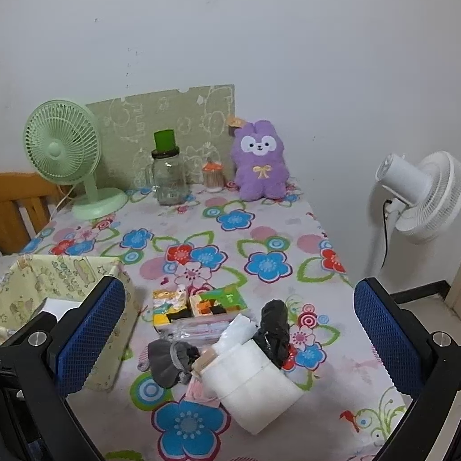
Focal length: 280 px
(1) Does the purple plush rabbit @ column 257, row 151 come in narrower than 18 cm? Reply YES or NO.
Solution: YES.
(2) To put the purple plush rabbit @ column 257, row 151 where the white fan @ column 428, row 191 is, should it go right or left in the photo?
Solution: Right.
